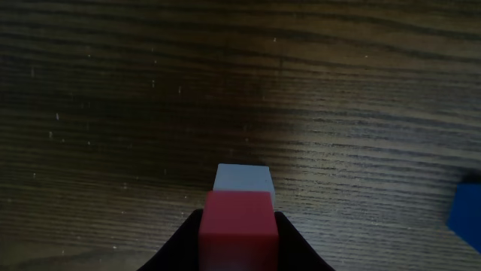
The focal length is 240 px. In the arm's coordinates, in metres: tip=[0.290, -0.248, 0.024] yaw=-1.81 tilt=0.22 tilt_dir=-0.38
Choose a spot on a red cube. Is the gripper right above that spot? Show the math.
Red cube: at (237, 230)
Going straight down, the gripper lands at: (235, 226)
Gap right in the image ≈ 0.001 m
Gap up in the image ≈ 0.010 m
Image right, in the arm's axes = (cos(yaw), sin(yaw)) = (cos(-1.81), sin(-1.81)) = (-0.237, -0.972)
Image up, in the arm's axes = (-sin(yaw), cos(yaw)) = (0.972, -0.237)
Move = gap right * image right + gap up * image up = 0.001 * (-0.237, -0.972) + 0.010 * (0.972, -0.237) = (0.009, -0.003) m
Target = tip + move = (0.290, -0.248) + (0.009, -0.003) = (0.299, -0.251) m
Distance to move = sqrt(0.009^2 + (-0.003)^2) = 0.009 m
Lined up (within 0.02 m)? 0.009 < 0.02, so yes
